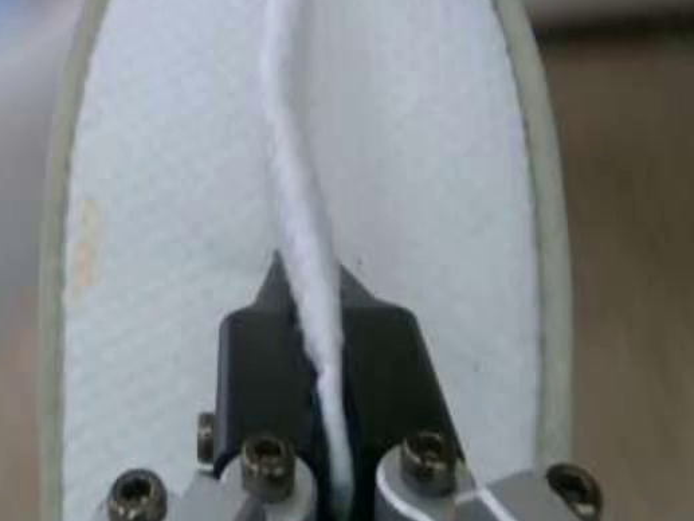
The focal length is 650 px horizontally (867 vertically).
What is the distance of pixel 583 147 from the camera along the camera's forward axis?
0.90m

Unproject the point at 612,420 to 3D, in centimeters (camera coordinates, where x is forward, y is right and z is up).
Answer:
(59.2, 22.3, -10.4)

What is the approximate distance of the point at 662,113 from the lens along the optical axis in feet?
2.98

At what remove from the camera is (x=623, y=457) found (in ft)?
1.85

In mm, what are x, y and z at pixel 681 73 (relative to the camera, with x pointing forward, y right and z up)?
(964, 444, 188)

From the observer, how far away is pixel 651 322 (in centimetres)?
66.1

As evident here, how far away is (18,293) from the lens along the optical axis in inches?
41.44

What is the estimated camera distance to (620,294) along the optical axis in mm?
697

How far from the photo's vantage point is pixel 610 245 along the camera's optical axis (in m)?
0.75

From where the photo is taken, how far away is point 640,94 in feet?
3.13

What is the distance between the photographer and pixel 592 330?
671mm
